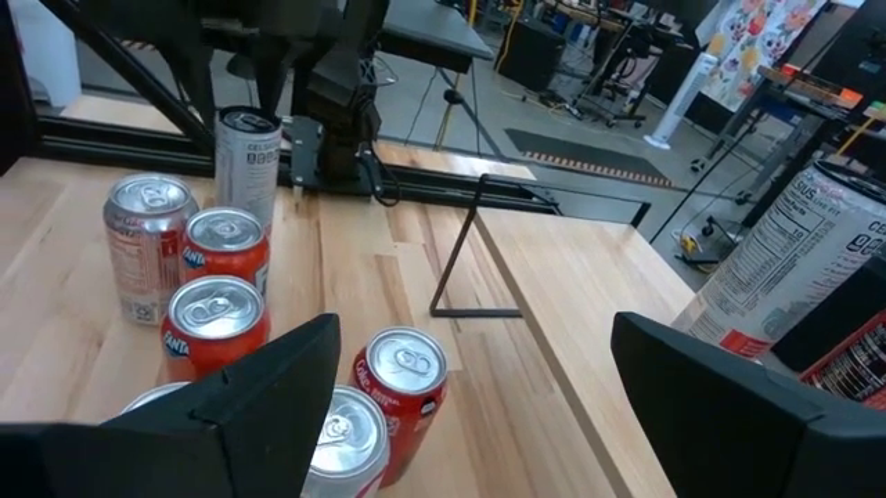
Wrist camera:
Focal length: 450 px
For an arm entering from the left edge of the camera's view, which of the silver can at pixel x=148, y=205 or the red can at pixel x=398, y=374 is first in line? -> the silver can
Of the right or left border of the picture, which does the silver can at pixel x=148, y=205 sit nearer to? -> left
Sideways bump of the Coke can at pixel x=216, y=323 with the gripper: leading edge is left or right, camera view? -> left
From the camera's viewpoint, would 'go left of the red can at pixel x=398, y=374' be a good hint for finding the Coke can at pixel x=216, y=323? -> yes
